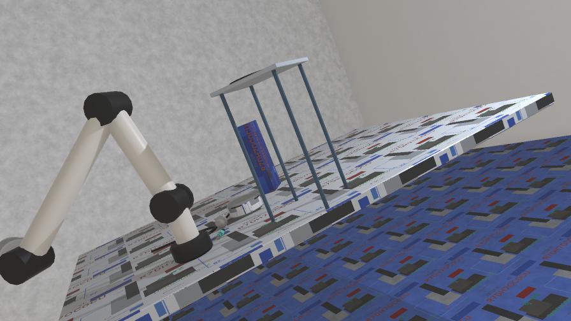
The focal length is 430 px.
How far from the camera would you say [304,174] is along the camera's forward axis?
124.9 centimetres

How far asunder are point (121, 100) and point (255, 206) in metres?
0.386

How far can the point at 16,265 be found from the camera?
74.8 cm

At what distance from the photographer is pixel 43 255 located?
2.565 feet

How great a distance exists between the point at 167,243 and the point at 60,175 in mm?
348

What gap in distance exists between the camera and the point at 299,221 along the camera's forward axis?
0.795 meters

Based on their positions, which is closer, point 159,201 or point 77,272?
point 159,201

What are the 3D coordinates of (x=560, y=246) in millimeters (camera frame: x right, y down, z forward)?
(1204, 375, 1876)

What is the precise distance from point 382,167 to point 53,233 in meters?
0.677

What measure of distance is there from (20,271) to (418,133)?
3.210ft

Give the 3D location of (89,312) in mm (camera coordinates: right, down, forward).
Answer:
(-344, 267, 752)

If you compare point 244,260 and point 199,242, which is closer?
point 244,260

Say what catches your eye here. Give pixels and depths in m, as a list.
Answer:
- box (259, 156): 1.172 m
- ball (221, 221): 0.975 m
- can (245, 205): 1.014 m

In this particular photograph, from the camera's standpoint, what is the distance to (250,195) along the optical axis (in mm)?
1052

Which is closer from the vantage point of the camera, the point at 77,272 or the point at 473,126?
the point at 473,126

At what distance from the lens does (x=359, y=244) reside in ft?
9.152

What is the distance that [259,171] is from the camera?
118.0cm

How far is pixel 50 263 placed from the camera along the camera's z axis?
802 millimetres
